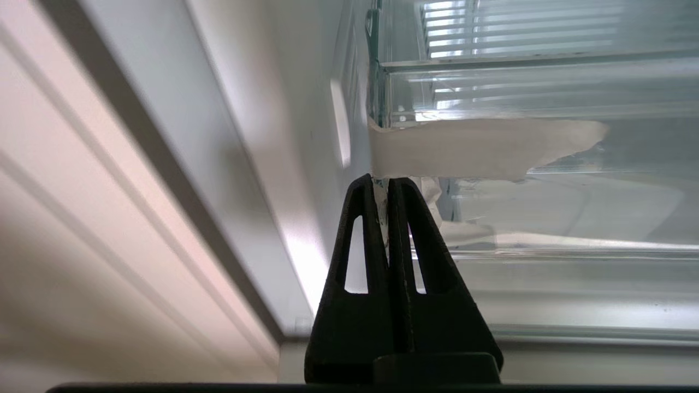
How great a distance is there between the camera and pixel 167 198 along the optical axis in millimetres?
206

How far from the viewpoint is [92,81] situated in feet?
0.494

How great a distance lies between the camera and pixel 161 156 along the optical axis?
0.186m

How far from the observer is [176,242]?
0.792ft

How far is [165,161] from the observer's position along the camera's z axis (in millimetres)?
189
